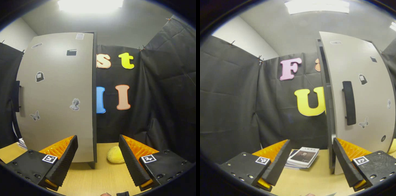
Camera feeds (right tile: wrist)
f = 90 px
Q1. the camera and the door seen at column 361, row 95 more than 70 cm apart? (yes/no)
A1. No

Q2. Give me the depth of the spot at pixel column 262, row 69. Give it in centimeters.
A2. 118.7 cm

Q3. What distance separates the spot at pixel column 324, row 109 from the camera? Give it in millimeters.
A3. 850 mm

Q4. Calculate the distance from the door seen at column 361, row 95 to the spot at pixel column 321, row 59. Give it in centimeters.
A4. 29.1 cm

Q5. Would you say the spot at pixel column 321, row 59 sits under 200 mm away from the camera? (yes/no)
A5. No

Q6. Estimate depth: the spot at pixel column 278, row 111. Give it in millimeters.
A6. 980 mm

